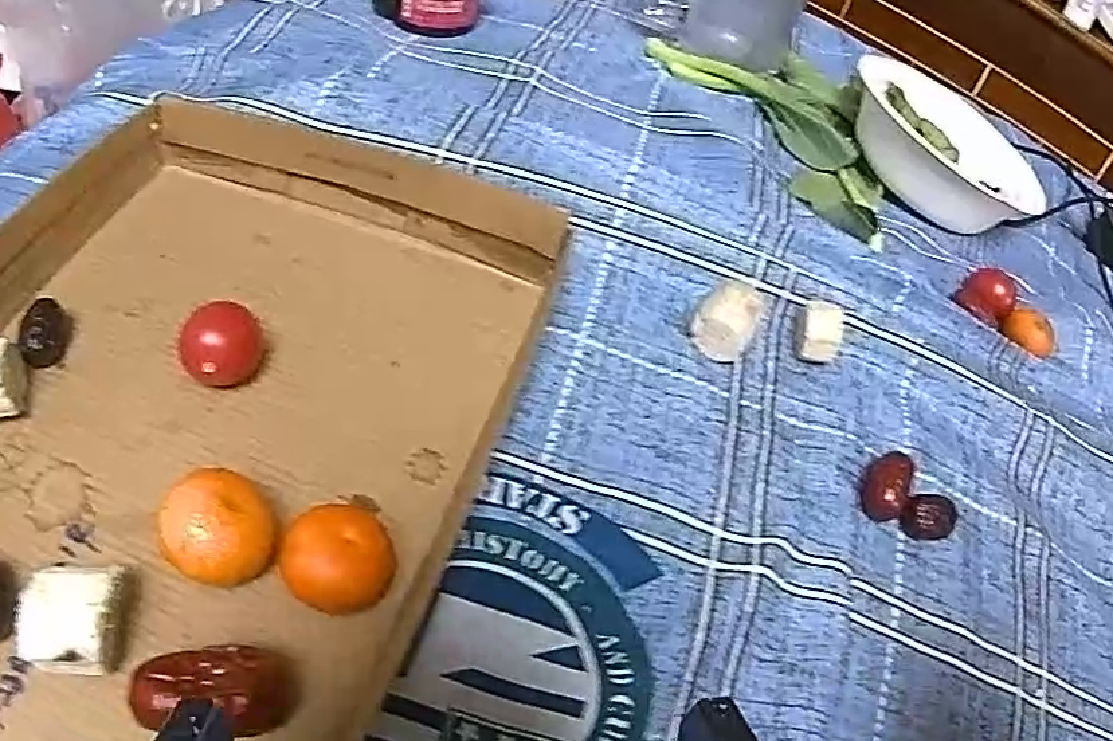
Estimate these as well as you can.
The width across the tomato at column 218, row 342 works out to 0.031 meters.
The camera sees the tomato at column 218, row 342 at a depth of 0.272 meters.
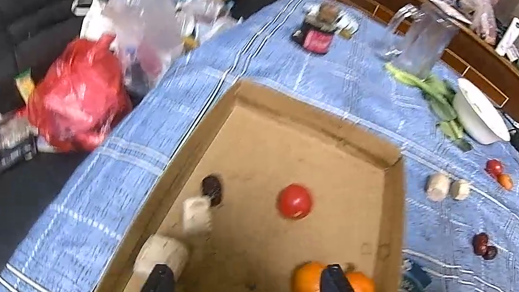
The camera sees the red bag at a depth of 0.537 meters.
